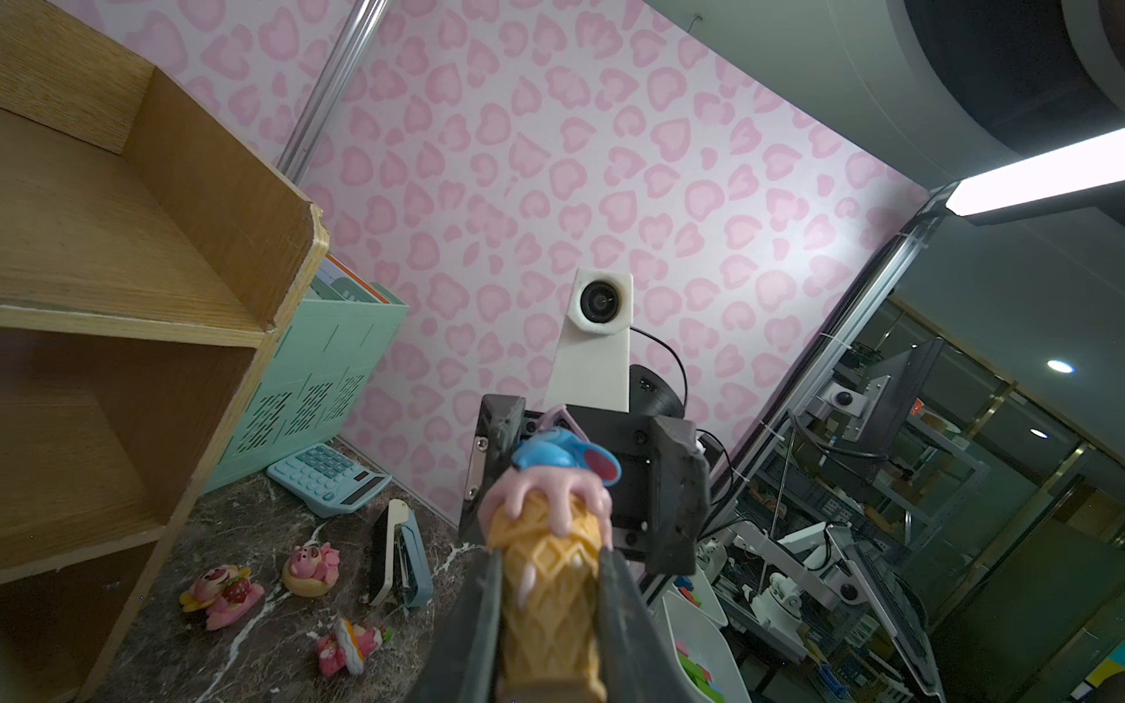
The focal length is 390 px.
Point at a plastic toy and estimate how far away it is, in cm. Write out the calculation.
Pixel: (224, 591)
Edge pixels: (203, 575), (239, 617)
Size in pixels = √((239 − 203)² + (617 − 575)²) = 55 px
Real size ≈ 5.5 cm
Distance = focal length × real size / size in pixels = 390 × 5.5 / 55 = 39.0 cm
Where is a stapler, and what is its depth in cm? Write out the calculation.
Pixel: (400, 569)
Edge pixels: (372, 552), (424, 554)
Size in pixels = √((424 − 372)² + (554 − 552)²) = 52 px
Real size ≈ 7.2 cm
Distance = focal length × real size / size in pixels = 390 × 7.2 / 52 = 54.0 cm
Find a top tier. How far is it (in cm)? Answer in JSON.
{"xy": [158, 235], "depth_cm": 26.9}
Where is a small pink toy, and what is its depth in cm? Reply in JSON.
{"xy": [310, 572], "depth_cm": 46.6}
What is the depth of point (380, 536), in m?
0.575
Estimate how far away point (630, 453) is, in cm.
20.5
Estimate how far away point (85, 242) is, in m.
0.216
